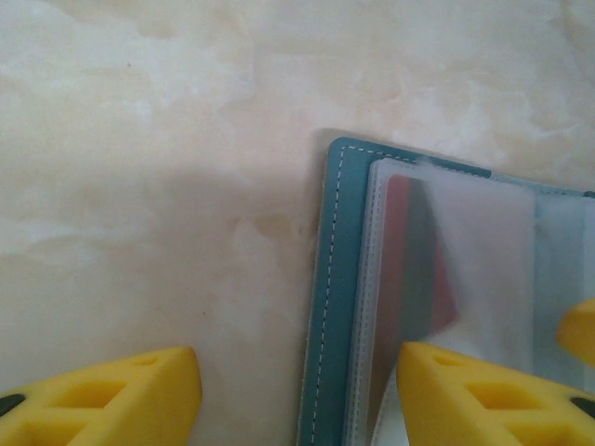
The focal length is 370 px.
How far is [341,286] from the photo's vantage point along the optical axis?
0.103m

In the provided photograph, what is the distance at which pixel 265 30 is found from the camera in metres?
0.105

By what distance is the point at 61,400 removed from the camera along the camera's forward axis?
0.065 metres

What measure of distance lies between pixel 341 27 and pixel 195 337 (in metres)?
0.101

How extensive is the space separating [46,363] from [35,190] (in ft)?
0.132

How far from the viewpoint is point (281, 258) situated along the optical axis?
0.334 ft

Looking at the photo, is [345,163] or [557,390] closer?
[557,390]

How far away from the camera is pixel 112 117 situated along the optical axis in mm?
91

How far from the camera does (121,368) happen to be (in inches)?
2.92

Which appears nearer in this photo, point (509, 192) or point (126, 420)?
point (126, 420)

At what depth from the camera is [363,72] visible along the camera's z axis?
114mm

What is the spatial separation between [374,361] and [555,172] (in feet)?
0.333

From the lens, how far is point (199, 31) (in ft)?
0.325

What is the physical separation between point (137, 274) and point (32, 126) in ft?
0.140

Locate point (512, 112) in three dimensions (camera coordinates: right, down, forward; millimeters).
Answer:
(81, -41, 132)

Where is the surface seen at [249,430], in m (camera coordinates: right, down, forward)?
(-0.011, 0.054, 0.096)

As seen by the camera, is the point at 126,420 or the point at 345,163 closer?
the point at 126,420

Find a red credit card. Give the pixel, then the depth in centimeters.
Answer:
(406, 251), 10.8 centimeters
